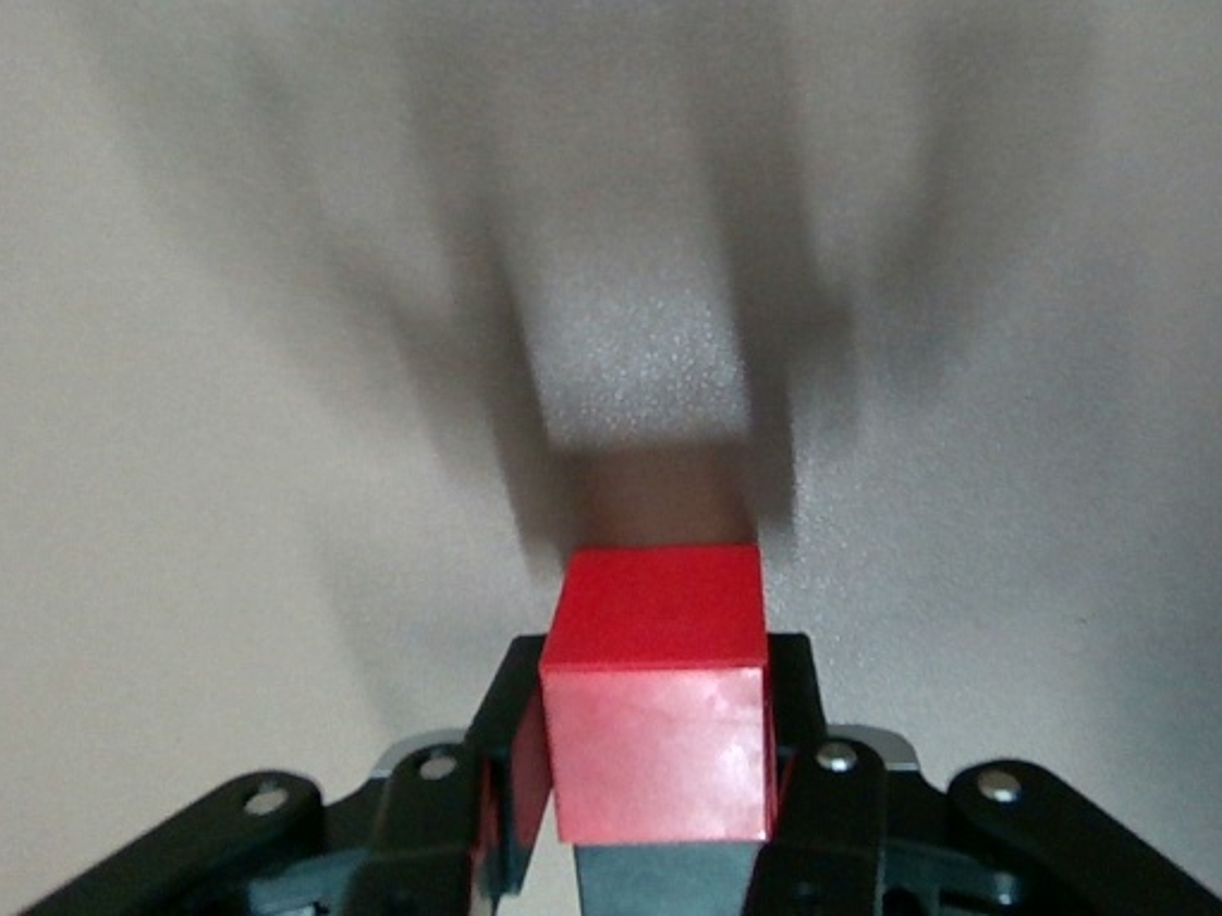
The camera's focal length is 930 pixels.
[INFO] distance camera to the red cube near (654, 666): 0.14 meters.
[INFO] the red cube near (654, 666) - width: 0.03 meters.
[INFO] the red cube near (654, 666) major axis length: 0.05 meters.
